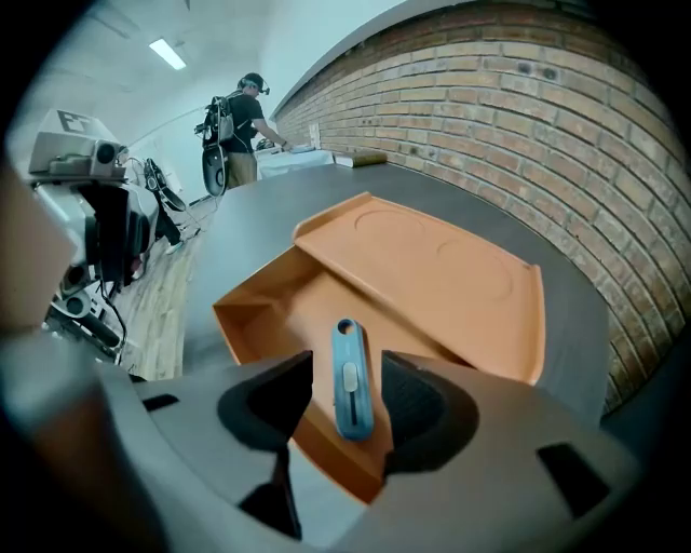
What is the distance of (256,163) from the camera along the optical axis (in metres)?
1.159

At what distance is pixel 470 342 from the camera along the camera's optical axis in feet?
0.282

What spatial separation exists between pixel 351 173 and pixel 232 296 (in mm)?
631

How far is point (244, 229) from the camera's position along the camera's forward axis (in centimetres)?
34.1

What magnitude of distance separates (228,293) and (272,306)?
0.060 meters

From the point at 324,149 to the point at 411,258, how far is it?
5.095 feet

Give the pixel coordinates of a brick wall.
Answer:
(518, 120)

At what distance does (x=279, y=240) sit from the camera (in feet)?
0.972

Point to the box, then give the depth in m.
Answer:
[283,308], 0.186 m

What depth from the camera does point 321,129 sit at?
1.134 m

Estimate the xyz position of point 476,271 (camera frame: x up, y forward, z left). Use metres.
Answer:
(0.001, 0.124, -0.119)

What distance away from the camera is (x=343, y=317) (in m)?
0.173

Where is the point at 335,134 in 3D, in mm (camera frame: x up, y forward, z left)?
(1031, 995, 75)

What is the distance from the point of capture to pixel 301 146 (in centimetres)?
140.1

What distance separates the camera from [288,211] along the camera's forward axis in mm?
383

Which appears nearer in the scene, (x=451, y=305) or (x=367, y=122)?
(x=451, y=305)

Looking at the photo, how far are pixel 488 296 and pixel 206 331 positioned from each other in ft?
1.022

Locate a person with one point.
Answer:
(243, 131)

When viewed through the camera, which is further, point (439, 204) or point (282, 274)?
point (439, 204)

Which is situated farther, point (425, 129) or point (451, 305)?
point (425, 129)
